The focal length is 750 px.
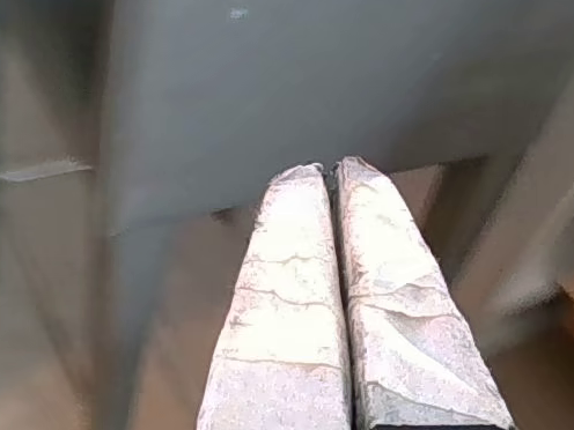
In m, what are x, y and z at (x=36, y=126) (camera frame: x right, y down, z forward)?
(-0.430, -0.152, 1.270)

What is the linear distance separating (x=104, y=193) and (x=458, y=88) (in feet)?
0.844

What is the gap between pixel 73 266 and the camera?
3.588ft

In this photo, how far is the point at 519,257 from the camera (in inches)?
36.91

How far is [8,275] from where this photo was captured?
1.043m

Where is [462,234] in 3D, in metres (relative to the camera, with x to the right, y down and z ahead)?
(0.162, 0.018, 0.707)

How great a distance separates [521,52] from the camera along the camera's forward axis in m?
0.536

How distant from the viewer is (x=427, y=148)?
579mm

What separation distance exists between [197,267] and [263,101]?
726mm

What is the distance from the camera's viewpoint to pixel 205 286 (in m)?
1.125

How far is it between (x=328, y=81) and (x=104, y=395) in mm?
321

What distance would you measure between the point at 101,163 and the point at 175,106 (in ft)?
0.191

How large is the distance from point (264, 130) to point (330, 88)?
48 mm

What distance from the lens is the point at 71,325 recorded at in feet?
3.340

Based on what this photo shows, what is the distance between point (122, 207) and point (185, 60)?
109mm

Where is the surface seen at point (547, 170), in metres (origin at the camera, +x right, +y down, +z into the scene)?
(0.298, -0.051, 0.872)

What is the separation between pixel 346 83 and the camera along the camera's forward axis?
18.52 inches

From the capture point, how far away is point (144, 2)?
35.8cm
